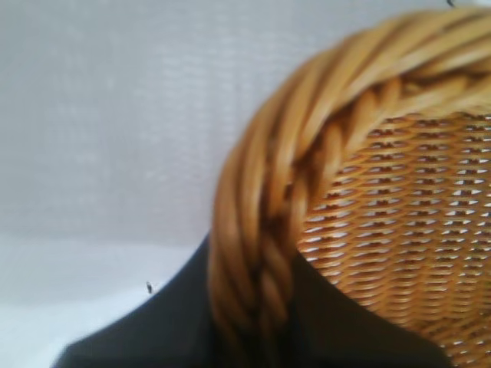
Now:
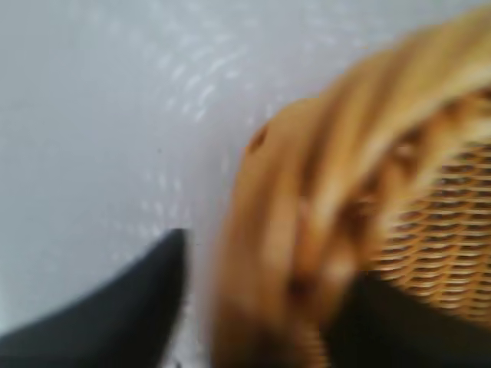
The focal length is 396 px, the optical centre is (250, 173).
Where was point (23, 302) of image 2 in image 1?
[32, 223]
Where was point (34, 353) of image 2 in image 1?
on the gripper
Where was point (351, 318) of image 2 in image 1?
on the gripper
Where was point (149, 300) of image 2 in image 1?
on the gripper
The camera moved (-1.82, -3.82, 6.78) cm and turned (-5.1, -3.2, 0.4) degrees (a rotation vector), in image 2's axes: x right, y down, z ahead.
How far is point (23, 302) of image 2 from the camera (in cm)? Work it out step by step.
In image 1: (32, 223)
Lens distortion: small
Without the rotation = (32, 223) rotated by (5.1, 3.2, -0.4) degrees = (62, 188)
Shift in y = 188 - 302 = -114 px
Pixels from centre = 188 - 173 = 15 px
Depth = (focal length * move down - pixels from centre * move ahead) / shift = (396 * (-3.82) - 15 * 6.78) / (-114) = (-1512.72 - 101.7) / (-114) = -1614.42 / (-114) = 14.2 cm
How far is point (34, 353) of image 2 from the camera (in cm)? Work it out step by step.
In image 1: it moves with the camera, so can't triangulate
Estimated depth: about 5.6 cm
